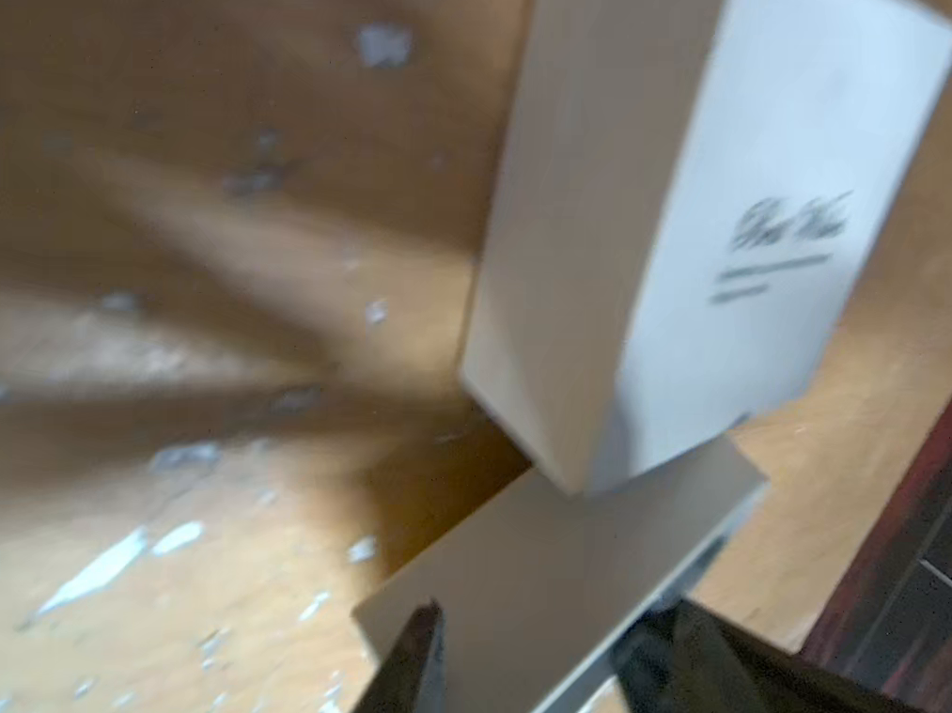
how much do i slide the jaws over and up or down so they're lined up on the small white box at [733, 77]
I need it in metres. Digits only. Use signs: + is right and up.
(0.025, 0.073)
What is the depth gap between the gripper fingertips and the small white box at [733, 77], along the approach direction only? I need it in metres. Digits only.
0.019
